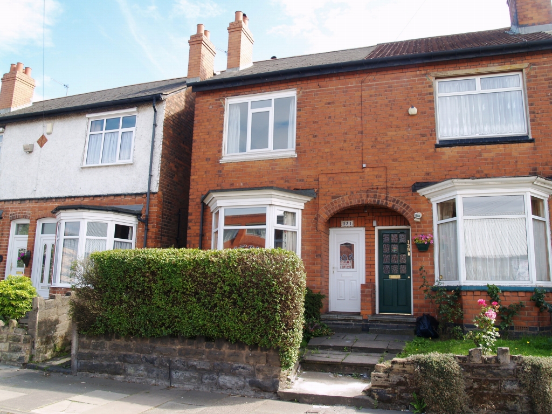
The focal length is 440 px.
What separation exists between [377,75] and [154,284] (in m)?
7.06

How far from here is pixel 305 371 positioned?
23.6 ft

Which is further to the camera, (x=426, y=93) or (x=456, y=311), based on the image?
(x=426, y=93)

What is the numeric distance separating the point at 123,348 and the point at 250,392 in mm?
2435

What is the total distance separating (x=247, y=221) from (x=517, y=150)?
19.8 feet

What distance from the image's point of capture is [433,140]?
32.0ft

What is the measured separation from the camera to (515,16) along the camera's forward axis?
11484mm

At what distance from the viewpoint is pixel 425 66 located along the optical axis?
10125 millimetres

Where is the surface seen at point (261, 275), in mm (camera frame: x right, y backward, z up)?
(-223, -6578, -1024)

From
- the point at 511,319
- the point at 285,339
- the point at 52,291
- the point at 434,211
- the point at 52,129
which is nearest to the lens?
the point at 285,339

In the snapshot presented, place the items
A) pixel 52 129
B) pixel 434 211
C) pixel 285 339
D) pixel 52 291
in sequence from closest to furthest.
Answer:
pixel 285 339 → pixel 434 211 → pixel 52 291 → pixel 52 129

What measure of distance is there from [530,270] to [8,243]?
46.9 ft

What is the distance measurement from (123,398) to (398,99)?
8.25m

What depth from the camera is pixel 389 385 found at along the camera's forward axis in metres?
5.80

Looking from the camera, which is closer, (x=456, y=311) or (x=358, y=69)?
(x=456, y=311)

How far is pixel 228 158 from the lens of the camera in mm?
11328

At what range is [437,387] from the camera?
17.9 feet

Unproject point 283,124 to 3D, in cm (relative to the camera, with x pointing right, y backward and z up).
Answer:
(18, -1111, 208)

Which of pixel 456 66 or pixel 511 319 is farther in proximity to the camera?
pixel 456 66

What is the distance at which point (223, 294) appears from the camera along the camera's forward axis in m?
6.77

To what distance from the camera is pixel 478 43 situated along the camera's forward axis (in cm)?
1039

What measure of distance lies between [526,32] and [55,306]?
12690mm

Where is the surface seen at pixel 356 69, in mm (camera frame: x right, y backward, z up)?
(1925, -10539, 3313)
